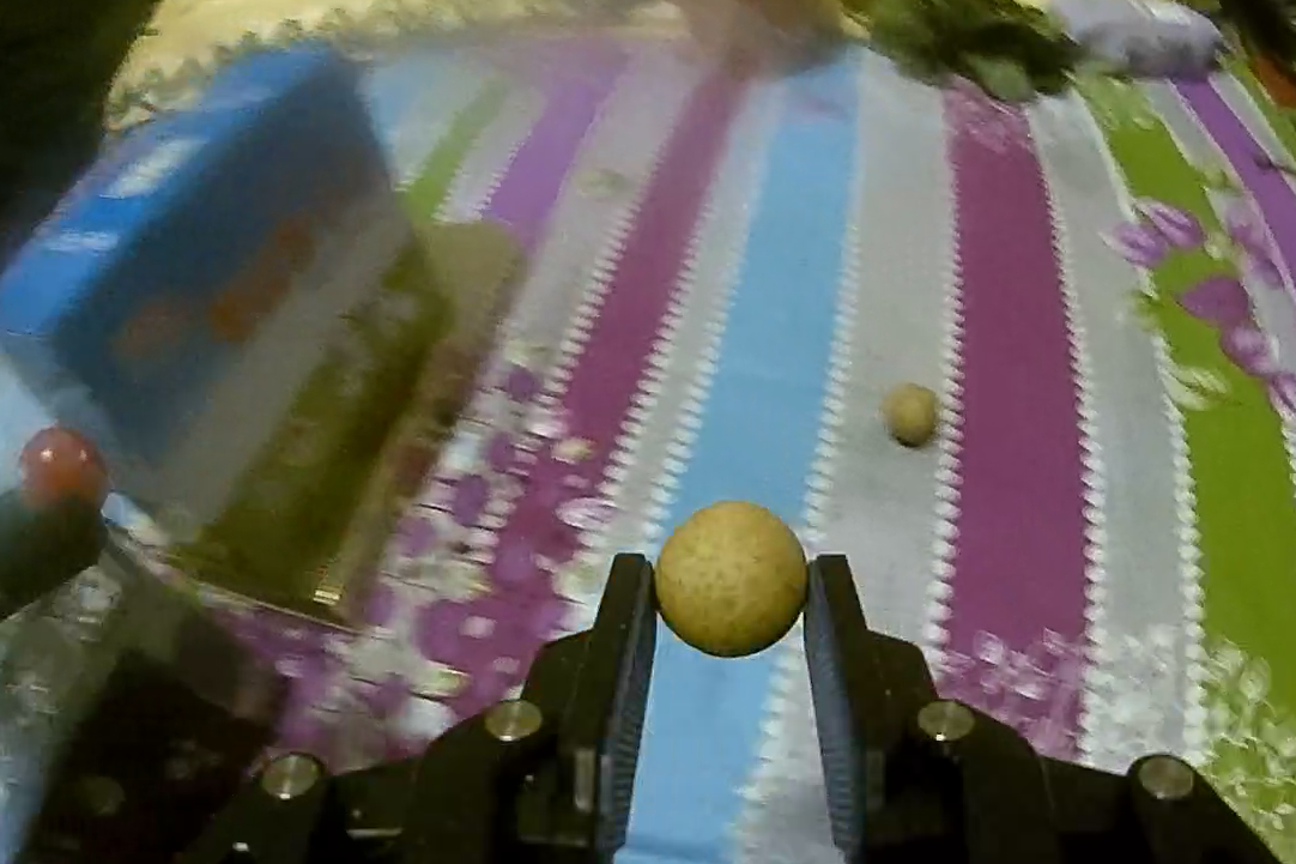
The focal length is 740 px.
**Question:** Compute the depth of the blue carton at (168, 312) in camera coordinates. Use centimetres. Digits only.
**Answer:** 19.2

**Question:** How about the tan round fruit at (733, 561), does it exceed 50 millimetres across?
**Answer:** no

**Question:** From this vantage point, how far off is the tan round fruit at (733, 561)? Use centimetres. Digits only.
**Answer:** 11.1

